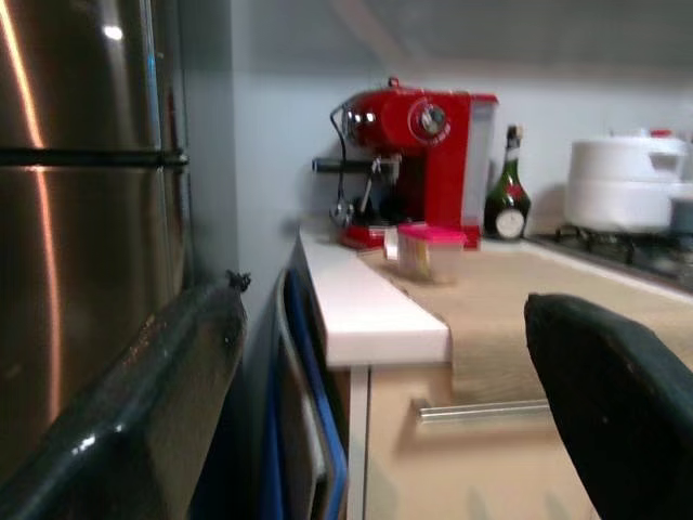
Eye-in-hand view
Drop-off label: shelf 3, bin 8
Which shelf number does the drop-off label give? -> Shelf 3
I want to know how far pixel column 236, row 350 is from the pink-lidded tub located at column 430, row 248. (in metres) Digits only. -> 0.462
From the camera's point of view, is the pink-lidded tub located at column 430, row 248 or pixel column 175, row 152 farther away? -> pink-lidded tub located at column 430, row 248
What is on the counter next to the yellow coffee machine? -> The coffee machine is red, not yellow, and a small tub and a bottle are next to it.
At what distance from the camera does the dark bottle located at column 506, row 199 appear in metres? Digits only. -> 0.897
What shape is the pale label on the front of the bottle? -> Round
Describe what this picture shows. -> A kitchen counter with a red coffee machine, a dark bottle, a small lidded tub and white cookware on a stove, seen between two black gripper fingers with a shiny metal fridge on the left.
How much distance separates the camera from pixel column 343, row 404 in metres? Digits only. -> 0.449
